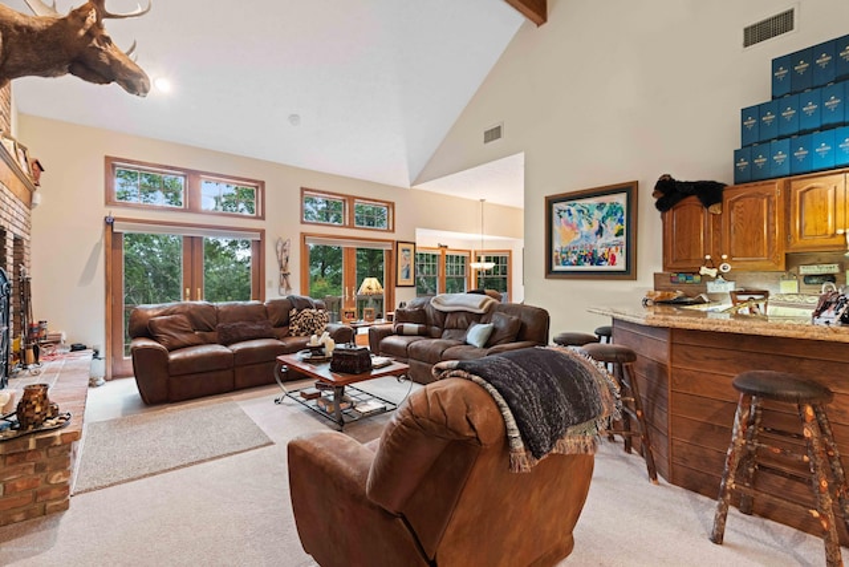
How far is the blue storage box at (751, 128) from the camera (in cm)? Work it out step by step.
Opposite edges: (750, 106), (749, 145)
Real span ≈ 32.3 cm
Span in the image = √((750 − 749)² + (145 − 106)²) = 39 px
Focal length ≈ 400 px
Depth = focal length × real span ÷ span in the image = 400 × 32.3 ÷ 39 = 331.3 cm
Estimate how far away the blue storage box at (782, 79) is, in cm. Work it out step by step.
Opposite edges: (781, 56), (781, 97)
Real span ≈ 32.2 cm
Span in the image = 97 − 56 = 41 px
Depth = focal length × real span ÷ span in the image = 400 × 32.2 ÷ 41 = 314.1 cm
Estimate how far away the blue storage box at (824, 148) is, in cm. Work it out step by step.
Opposite edges: (822, 131), (823, 170)
Real span ≈ 28.1 cm
Span in the image = √((823 − 822)² + (170 − 131)²) = 39 px
Depth = focal length × real span ÷ span in the image = 400 × 28.1 ÷ 39 = 288.2 cm
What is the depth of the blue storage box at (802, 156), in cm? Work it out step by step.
Opposite edges: (801, 135), (801, 174)
Real span ≈ 29.1 cm
Span in the image = 174 − 135 = 39 px
Depth = focal length × real span ÷ span in the image = 400 × 29.1 ÷ 39 = 298.5 cm
